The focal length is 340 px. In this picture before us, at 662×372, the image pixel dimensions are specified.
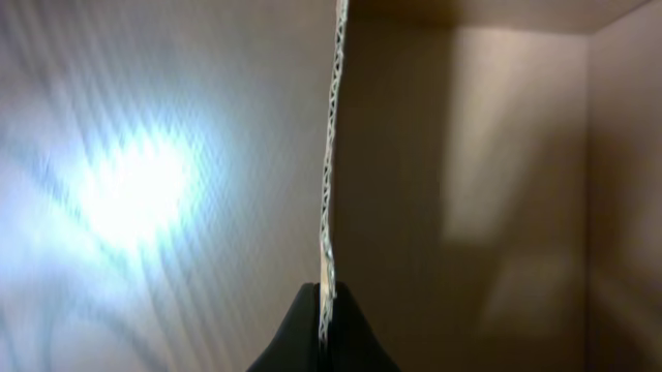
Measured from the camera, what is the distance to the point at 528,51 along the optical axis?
17.0 cm

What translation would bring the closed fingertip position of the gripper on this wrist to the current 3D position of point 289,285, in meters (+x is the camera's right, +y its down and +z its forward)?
(-0.021, 0.020, 0.086)

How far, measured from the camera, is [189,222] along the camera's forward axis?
0.580 feet

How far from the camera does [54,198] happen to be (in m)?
0.175

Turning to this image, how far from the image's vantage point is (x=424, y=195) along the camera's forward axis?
175 millimetres

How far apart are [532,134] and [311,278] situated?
13.8 cm

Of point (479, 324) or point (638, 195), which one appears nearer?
point (638, 195)

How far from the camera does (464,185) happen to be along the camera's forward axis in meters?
0.175

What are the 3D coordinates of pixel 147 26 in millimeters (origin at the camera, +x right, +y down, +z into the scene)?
(-91, -80, 168)

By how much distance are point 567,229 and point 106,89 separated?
0.828 feet

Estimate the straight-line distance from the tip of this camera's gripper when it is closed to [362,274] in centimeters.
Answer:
8.5

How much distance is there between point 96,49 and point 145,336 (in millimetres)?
154

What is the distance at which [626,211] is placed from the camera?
15.9 cm

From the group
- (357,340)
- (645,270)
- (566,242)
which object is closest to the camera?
(357,340)

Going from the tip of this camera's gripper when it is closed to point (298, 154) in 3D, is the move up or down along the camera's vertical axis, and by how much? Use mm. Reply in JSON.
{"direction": "up", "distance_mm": 50}

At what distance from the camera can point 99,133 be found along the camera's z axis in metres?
0.172

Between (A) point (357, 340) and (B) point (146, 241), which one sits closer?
(A) point (357, 340)

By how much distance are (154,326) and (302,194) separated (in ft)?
0.357

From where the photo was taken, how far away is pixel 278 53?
170 millimetres

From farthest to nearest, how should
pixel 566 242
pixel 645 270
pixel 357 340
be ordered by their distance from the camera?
pixel 566 242 → pixel 645 270 → pixel 357 340

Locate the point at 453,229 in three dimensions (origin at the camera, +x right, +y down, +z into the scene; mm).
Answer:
(66, 24, 177)

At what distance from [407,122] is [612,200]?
10.9 centimetres

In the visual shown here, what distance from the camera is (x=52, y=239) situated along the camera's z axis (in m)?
0.177

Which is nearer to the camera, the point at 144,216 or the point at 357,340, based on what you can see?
the point at 357,340

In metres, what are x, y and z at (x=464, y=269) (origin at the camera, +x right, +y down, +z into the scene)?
(0.073, 0.045, 0.179)

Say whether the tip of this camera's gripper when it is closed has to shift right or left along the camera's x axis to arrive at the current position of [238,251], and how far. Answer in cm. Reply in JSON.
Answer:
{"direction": "left", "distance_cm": 4.7}

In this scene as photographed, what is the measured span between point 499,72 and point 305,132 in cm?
10.4
